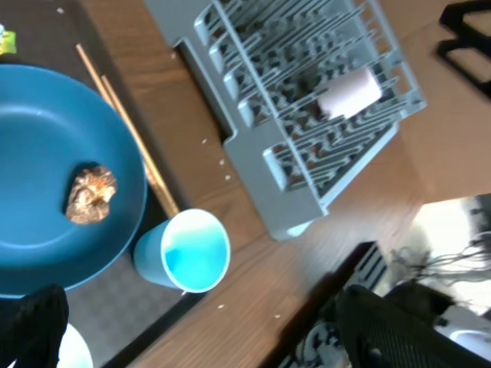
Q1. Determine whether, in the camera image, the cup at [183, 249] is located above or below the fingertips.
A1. above

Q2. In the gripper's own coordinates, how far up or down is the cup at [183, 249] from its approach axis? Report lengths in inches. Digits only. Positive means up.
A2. -6.3

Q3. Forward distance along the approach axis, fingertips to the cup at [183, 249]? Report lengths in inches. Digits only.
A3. 9.2

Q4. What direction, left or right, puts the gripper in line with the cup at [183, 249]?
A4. left

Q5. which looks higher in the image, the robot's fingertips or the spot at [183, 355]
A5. the robot's fingertips

